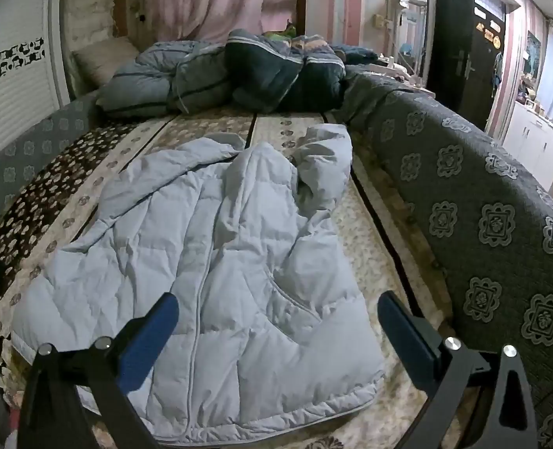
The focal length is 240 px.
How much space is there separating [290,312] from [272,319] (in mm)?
26

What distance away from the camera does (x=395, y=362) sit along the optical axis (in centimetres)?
26.6

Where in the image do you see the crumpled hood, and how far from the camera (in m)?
[253,177], 0.449 m

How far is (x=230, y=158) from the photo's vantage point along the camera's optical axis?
645 mm

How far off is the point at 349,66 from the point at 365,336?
4.120 feet

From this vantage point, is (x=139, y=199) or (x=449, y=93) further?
(x=449, y=93)

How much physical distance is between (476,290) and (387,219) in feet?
0.817

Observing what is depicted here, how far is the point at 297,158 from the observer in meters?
0.612

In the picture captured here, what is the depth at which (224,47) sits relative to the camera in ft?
2.968

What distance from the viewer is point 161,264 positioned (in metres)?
0.343

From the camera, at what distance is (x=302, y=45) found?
3.895ft

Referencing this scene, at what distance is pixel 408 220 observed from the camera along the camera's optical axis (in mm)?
463

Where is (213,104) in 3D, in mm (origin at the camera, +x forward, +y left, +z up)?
(1073, 319, 602)

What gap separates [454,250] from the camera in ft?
1.111

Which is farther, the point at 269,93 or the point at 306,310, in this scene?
the point at 269,93

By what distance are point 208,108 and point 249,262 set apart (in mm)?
1028

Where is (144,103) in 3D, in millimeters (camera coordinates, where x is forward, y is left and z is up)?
(1001, 694, 630)

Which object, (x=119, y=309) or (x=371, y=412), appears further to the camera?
(x=119, y=309)
